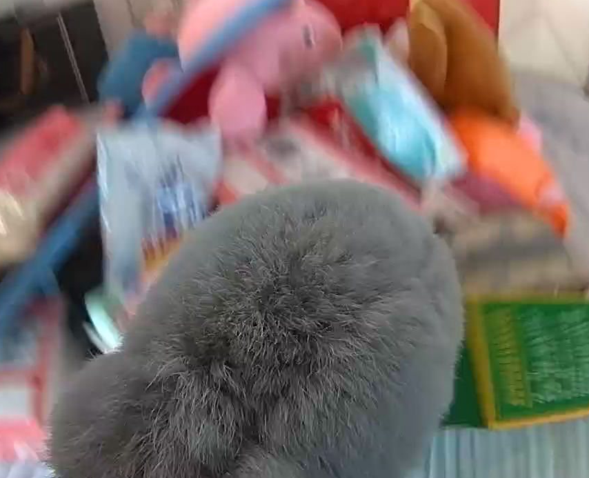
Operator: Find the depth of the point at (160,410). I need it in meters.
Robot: Estimated at 0.068 meters.
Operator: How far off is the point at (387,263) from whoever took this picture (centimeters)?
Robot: The depth is 8.2 centimeters.
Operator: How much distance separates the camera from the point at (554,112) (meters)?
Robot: I'd say 0.492 meters.
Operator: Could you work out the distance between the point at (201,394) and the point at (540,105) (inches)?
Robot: About 23.9 inches apart.
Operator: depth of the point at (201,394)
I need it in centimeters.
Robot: It's about 6.9 centimeters away.
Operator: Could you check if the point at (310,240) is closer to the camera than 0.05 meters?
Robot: No.
